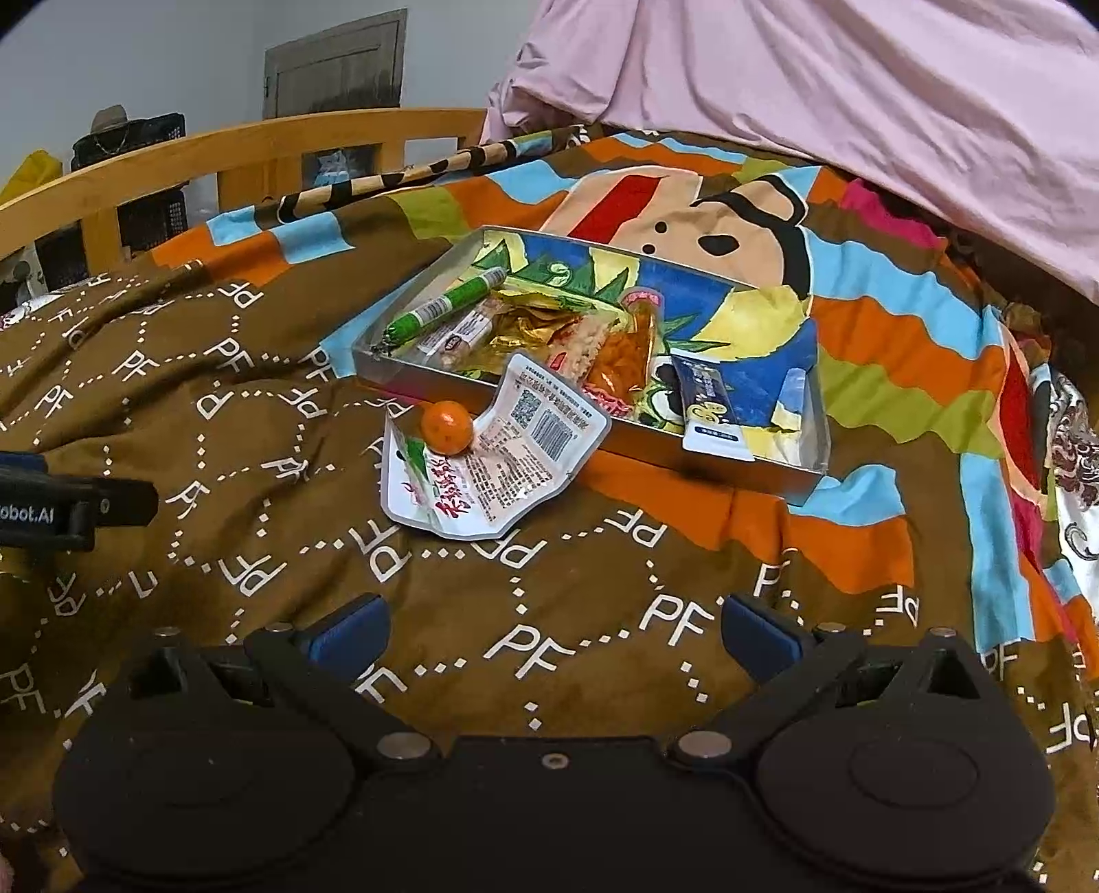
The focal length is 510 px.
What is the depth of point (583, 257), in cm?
49.3
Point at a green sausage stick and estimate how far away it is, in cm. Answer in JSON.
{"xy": [440, 310], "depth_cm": 35.7}
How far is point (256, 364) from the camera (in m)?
0.309
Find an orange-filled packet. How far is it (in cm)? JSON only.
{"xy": [622, 358], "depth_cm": 37.1}
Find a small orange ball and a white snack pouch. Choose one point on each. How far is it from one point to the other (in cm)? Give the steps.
Small orange ball: at (447, 428), depth ≈ 30.4 cm
White snack pouch: at (495, 461), depth ≈ 30.4 cm
Gap across the image ≈ 3.6 cm
Depth gap = 30.4 - 30.4 = 0.0 cm
Total distance = √(gap across the image² + depth gap²) = √(3.6² + 0.0²) = 3.6 cm
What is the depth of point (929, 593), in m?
0.232
